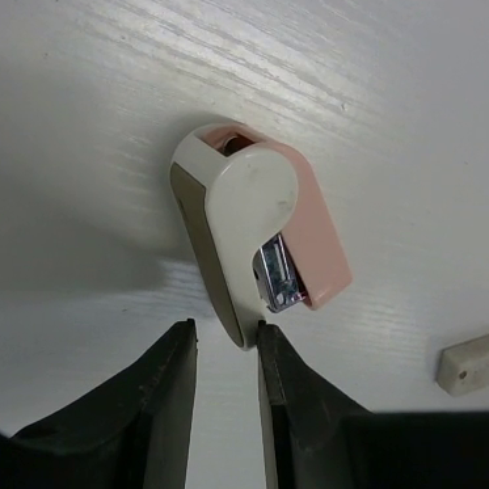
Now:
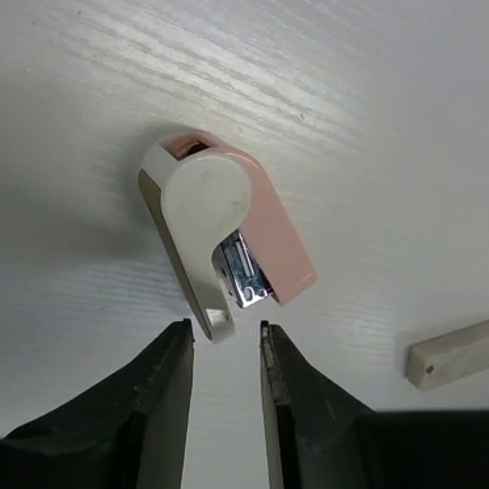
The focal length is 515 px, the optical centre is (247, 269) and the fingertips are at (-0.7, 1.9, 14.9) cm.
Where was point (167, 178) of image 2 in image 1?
[212, 176]
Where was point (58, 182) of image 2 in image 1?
[82, 177]
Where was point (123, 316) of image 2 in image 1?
[146, 318]
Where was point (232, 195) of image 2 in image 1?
[280, 194]
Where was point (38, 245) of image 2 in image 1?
[59, 246]
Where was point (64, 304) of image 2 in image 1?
[84, 308]
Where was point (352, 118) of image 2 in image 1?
[394, 109]
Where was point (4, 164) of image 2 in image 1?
[24, 158]
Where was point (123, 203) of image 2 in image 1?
[151, 200]
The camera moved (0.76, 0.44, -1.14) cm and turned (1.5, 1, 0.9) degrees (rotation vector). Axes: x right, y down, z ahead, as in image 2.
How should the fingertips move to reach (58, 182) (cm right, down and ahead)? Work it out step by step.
In image 1: (82, 177)
Lens distortion: small, but the parallax is too slight for a reliable depth
Depth ≈ 14.8 cm
Right of the camera = (x - centre x) × depth / focal length = (58 - 247) × 14.8 / 515 = -5.4 cm
Down from the camera = (y - centre y) × depth / focal length = (182 - 269) × 14.8 / 515 = -2.5 cm
From the fingertips = (right, down, depth) - fingertips = (-5.4, -2.5, 14.8) - (-0.7, 1.9, 14.9) = (-4.7, -4.4, -0.1) cm
Between the fingers? no
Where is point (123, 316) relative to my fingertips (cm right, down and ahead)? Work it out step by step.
In image 1: (146, 318)
Lens distortion: small
With the camera's turn undone = (146, 318) rotated by (-1.5, -1, -0.9) degrees = (137, 334)
Parallax in y = 334 - 316 = 18 px
Pixels from centre = 334 - 269 = 65 px
Depth = (focal length × move down - pixels from centre × move ahead) / parallax = (515 × 0.44 - 65 × (-1.14)) / 18 = (226.6 - (-74.1)) / 18 = 300.7 / 18 = 16.7 cm
Right of the camera = (x - centre x) × depth / focal length = (123 - 247) × 16.7 / 515 = -4.0 cm
Down from the camera = (y - centre y) × depth / focal length = (316 - 269) × 16.7 / 515 = 1.5 cm
From the fingertips = (right, down, depth) - fingertips = (-4.0, 1.5, 16.7) - (-0.7, 1.9, 14.9) = (-3.3, -0.4, 1.8) cm
Between the fingers? maybe
